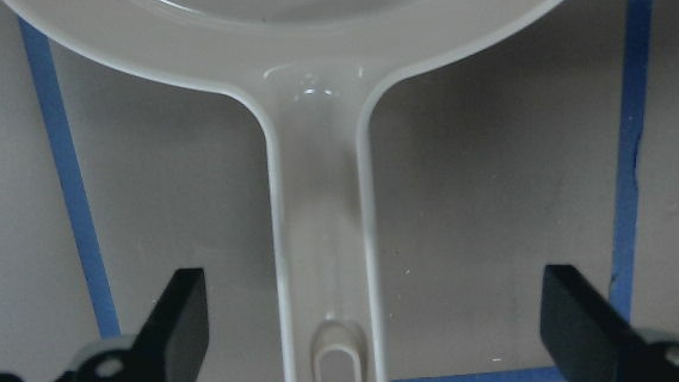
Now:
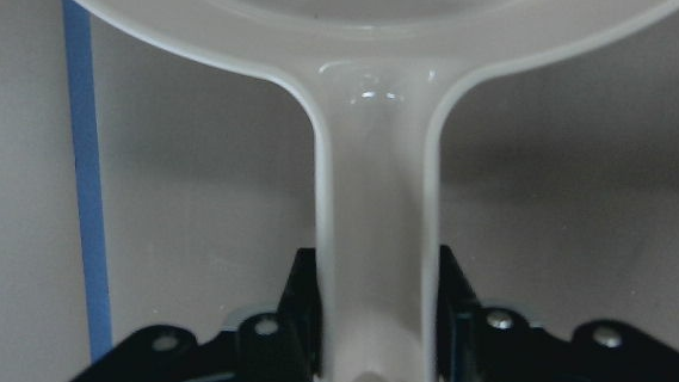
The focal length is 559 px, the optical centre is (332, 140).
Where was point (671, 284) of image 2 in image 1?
[589, 210]
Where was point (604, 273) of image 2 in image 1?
[533, 210]
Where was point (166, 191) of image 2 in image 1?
[146, 197]
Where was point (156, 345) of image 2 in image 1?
on the gripper
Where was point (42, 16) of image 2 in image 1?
[6, 59]
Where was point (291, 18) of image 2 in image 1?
[230, 32]
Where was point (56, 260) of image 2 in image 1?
[58, 271]
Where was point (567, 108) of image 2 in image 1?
[481, 75]
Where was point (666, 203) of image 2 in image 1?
[576, 144]
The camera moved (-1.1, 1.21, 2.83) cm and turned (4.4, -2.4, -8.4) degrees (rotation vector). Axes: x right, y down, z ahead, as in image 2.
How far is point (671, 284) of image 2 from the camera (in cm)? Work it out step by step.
Match in image 1: (589, 210)
Lens distortion: small
Without the rotation = (589, 210) rotated by (-4.4, 2.4, 8.4) degrees = (605, 296)
Disparity in x = 605 − 671 = -66 px
Pixels from centre = 605 − 332 = 273 px
Depth = (focal length × move right − pixels from centre × move ahead) ÷ disparity = (559 × (-1.1) − 273 × 2.83) ÷ (-66) = (-614.9 − 772.59) ÷ (-66) = -1387.49 ÷ (-66) = 21.0 cm
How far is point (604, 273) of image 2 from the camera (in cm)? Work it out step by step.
Match in image 1: (533, 210)
Lens distortion: small
Without the rotation = (533, 210) rotated by (-4.4, 2.4, 8.4) degrees = (547, 287)
Disparity in x = 547 − 604 = -57 px
Pixels from centre = 547 − 332 = 215 px
Depth = (focal length × move right − pixels from centre × move ahead) ÷ disparity = (559 × (-1.1) − 215 × 2.83) ÷ (-57) = (-614.9 − 608.45) ÷ (-57) = -1223.35 ÷ (-57) = 21.5 cm
